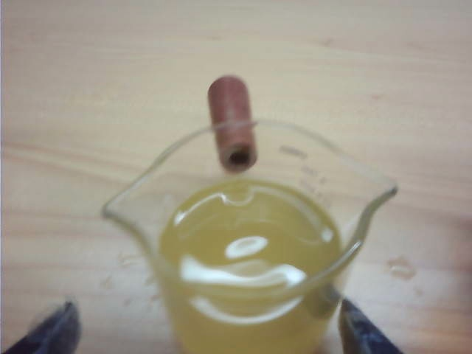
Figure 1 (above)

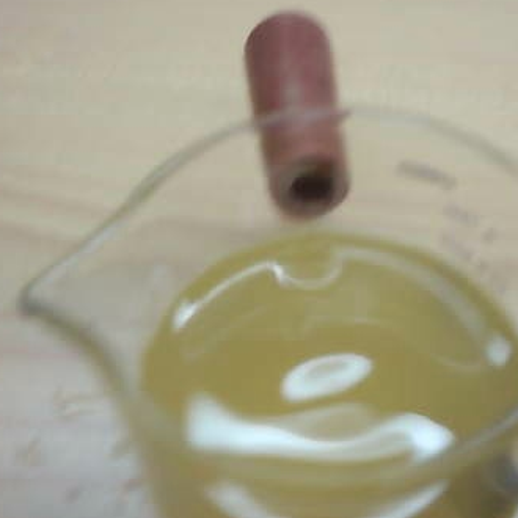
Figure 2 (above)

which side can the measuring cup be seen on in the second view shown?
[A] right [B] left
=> A
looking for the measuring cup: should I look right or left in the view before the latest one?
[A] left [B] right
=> B
